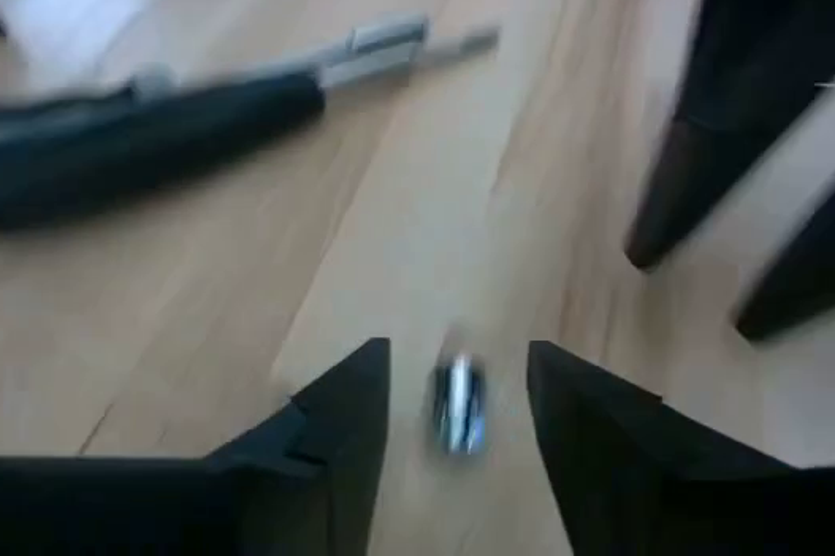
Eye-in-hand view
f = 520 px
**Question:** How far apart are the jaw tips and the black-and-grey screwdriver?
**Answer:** 14.4 cm

